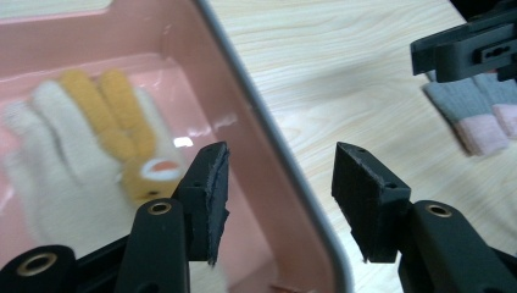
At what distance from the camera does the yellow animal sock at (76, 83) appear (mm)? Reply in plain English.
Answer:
Its depth is about 198 mm.
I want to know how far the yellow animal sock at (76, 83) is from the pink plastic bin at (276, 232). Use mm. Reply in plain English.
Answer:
Roughly 190 mm in a straight line.
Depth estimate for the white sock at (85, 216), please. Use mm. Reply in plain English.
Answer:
That's 153 mm.
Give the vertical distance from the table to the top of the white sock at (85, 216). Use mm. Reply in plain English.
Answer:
Its top is 54 mm up.
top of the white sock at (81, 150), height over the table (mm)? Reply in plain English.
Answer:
Its top is 45 mm up.
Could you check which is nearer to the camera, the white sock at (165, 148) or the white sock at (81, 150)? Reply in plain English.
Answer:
It looks like the white sock at (81, 150) is nearer.
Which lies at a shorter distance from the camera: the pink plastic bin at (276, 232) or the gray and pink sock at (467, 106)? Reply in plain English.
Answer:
The pink plastic bin, I think.
